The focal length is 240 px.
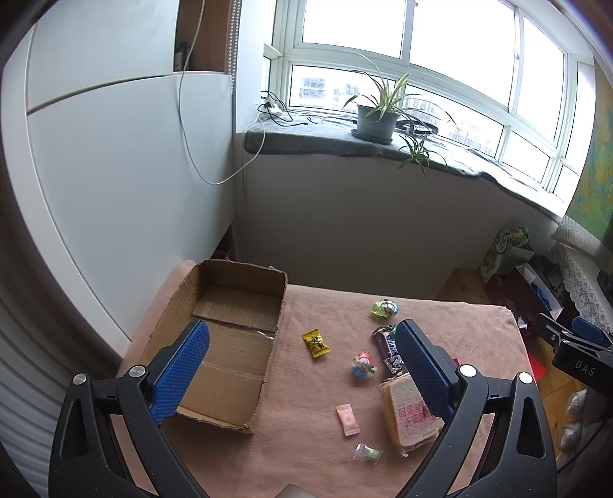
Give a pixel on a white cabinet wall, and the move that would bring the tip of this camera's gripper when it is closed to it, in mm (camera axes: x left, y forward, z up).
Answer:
[115,184], offset (276, 126, 140)

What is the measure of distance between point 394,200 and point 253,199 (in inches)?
19.26

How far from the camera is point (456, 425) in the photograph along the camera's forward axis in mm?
42

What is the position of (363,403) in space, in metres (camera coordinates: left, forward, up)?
(-0.089, 0.285, -0.216)

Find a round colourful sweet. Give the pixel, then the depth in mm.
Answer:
(363, 365), 319 mm

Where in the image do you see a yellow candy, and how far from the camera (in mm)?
(315, 343), 352 mm

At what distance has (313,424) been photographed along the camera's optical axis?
0.258 m

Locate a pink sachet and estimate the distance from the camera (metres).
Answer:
[348,420], 0.264 metres

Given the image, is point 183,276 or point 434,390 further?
point 183,276

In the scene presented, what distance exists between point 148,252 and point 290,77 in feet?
4.244

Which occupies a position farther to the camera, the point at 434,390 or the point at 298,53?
the point at 298,53

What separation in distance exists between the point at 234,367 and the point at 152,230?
0.940 ft

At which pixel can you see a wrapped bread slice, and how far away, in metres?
[410, 414], 0.234 metres

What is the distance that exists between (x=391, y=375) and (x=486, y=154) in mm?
1744

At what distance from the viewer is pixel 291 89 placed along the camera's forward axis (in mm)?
1176

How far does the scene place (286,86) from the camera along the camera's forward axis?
1.118 m

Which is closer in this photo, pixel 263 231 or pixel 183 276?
pixel 183 276

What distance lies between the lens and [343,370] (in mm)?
327

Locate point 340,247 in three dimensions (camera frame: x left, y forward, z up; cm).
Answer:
(-15.1, 90.5, 3.0)

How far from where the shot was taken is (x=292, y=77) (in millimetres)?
1120

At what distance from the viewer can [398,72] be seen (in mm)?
950

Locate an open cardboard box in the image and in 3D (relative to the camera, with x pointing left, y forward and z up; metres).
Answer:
(226, 341), at (0.119, 0.343, -0.136)

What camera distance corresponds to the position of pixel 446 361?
72 millimetres
